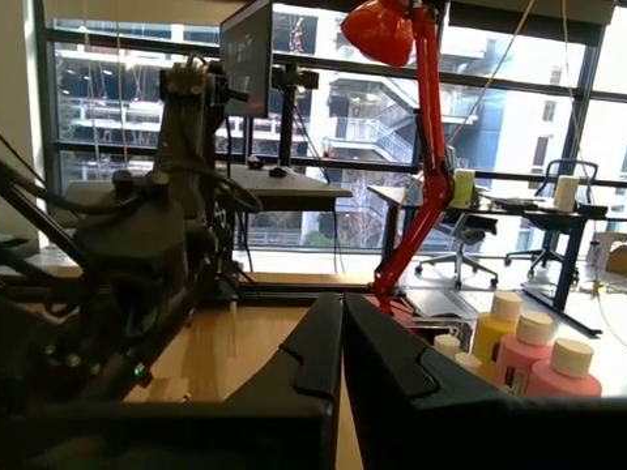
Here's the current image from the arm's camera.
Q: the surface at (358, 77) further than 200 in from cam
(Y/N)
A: N
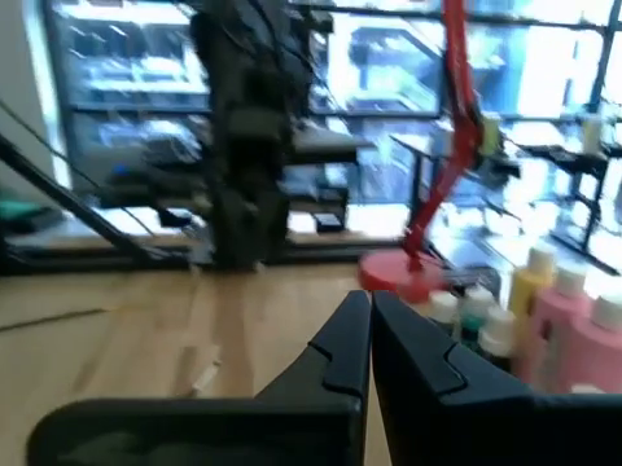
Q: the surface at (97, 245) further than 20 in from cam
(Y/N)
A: Y
